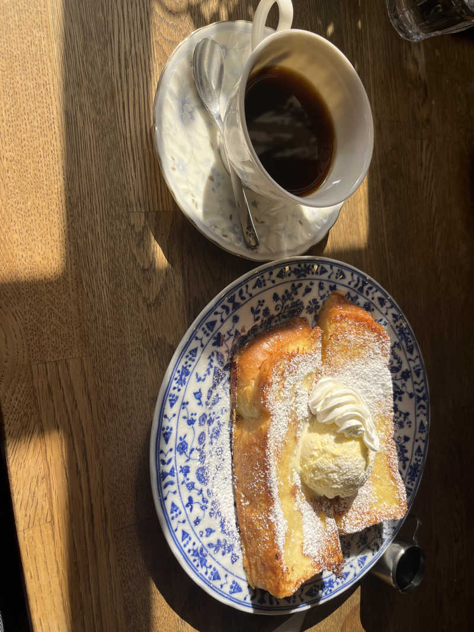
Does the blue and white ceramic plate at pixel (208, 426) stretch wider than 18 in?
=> No
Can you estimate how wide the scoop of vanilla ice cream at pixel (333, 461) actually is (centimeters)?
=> 4.8 cm
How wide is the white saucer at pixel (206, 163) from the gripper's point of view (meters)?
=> 0.140 m
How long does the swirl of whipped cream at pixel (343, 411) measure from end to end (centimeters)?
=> 5.4 cm
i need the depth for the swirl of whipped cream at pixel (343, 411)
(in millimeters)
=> 509 mm
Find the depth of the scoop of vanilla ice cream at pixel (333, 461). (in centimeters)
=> 51.0 cm
